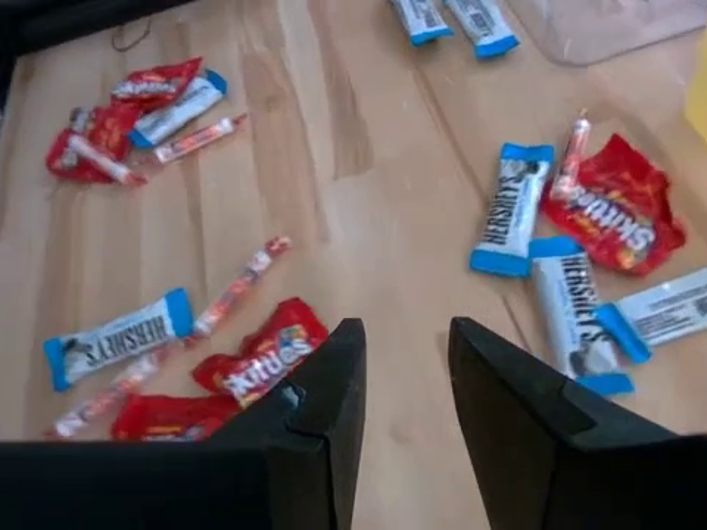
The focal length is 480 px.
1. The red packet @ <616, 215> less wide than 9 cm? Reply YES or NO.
YES.
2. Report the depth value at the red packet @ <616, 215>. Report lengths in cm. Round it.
28 cm.
